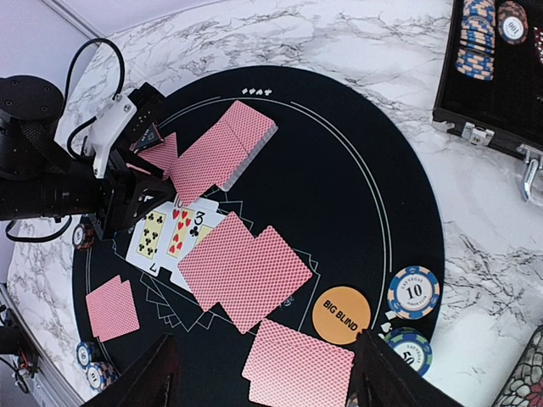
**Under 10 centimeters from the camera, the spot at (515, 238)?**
No.

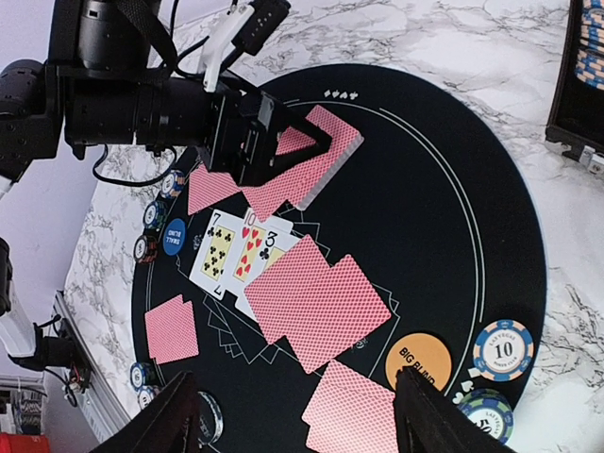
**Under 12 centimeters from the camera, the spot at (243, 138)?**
No.

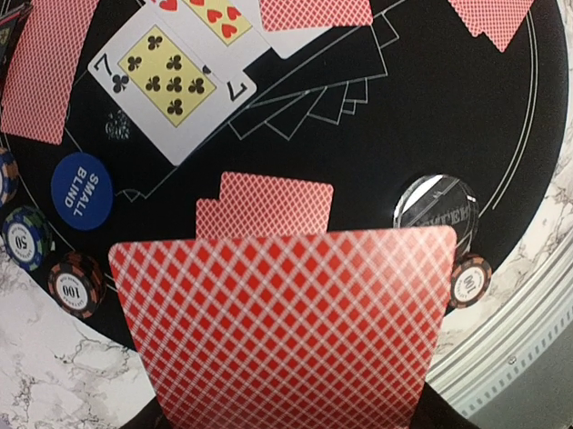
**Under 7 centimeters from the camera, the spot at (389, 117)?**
No.

